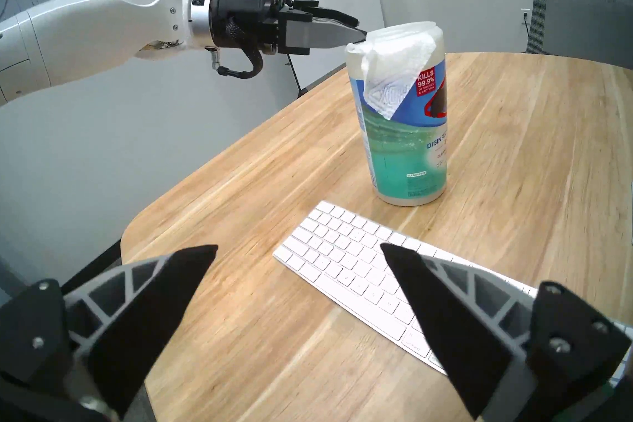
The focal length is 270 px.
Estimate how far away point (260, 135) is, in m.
0.699
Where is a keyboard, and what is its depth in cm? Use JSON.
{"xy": [332, 249], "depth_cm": 34.2}
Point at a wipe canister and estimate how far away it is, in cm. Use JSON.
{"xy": [398, 67], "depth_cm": 24.0}
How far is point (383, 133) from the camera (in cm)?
30.1
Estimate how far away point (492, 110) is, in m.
0.469
